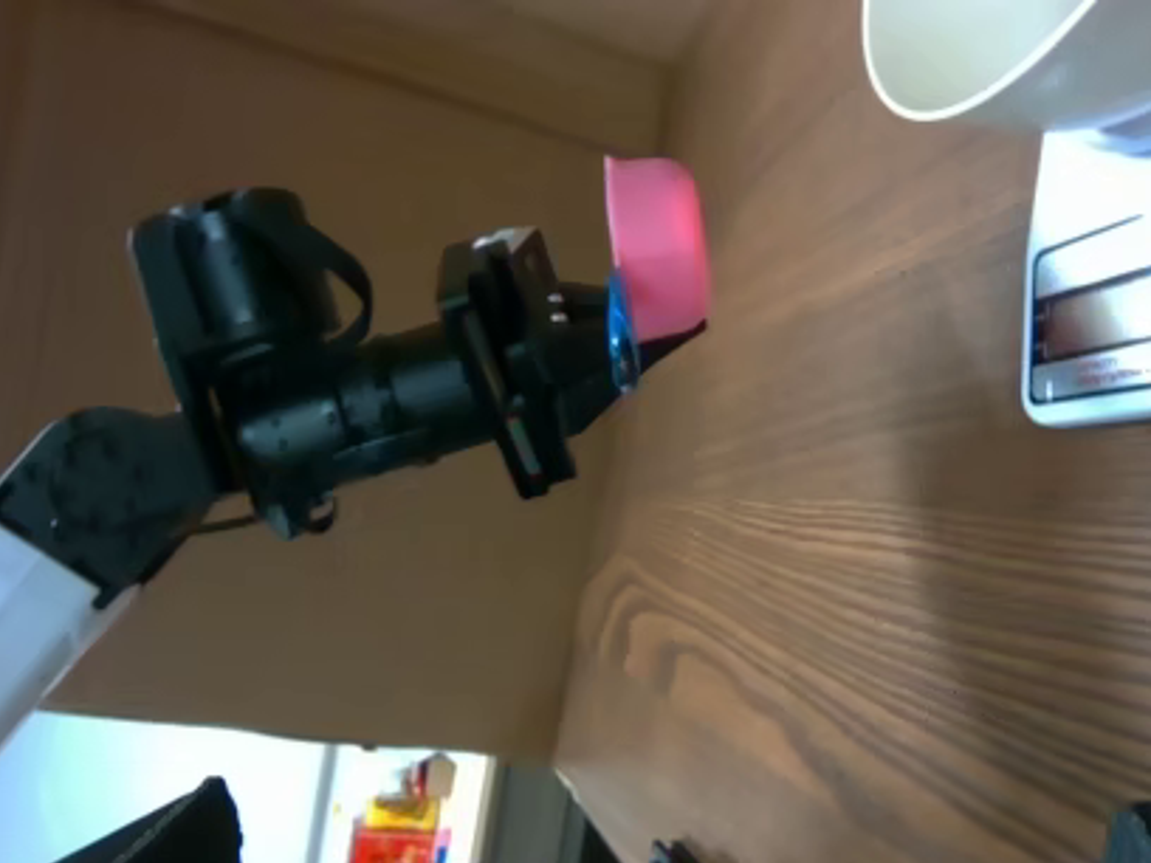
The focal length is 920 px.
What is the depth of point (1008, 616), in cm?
34.5
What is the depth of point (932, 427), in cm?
41.4
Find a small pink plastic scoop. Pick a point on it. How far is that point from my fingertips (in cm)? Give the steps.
Where the fingertips would meet: pixel (682, 842), depth: about 9.5 cm
Small pink plastic scoop: pixel (653, 198), depth: about 34.6 cm
Ahead = object depth - fingertip depth = 34.6 - 9.5 = 25.1 cm
Right of the fingertips: about -1.2 cm
Down from the fingertips: about -15.1 cm
Distance = sqrt(ahead^2 + right^2 + down^2) = sqrt(25.1^2 + (-1.2)^2 + (-15.1)^2) = 29.3 cm
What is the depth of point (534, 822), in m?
2.240
